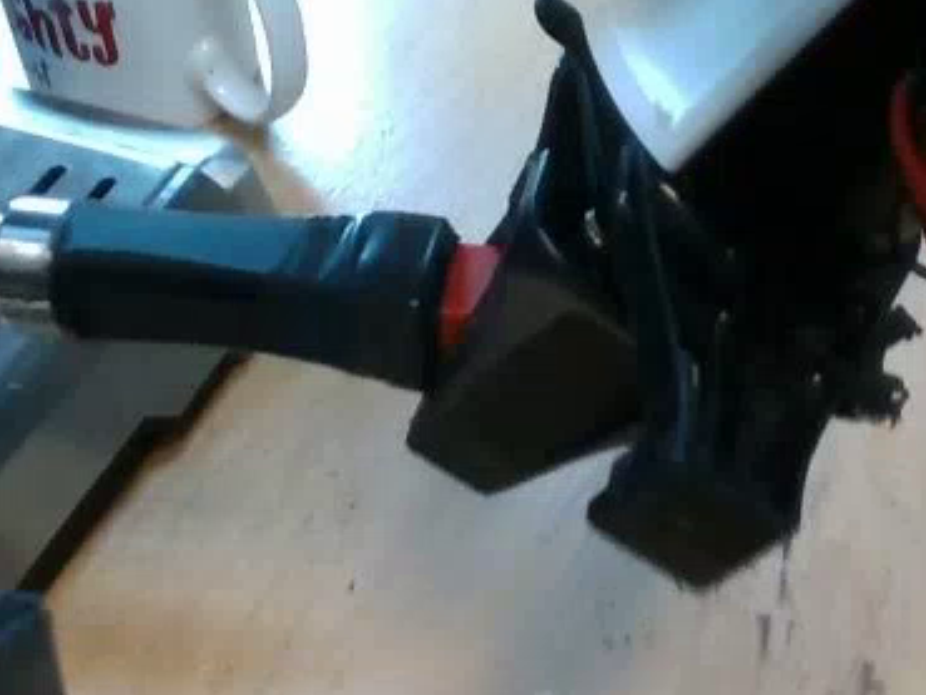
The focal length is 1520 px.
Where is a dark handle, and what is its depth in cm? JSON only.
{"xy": [322, 289], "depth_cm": 26.8}
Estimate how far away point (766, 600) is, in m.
0.40
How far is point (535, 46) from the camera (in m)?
0.57
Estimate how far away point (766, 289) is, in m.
0.21
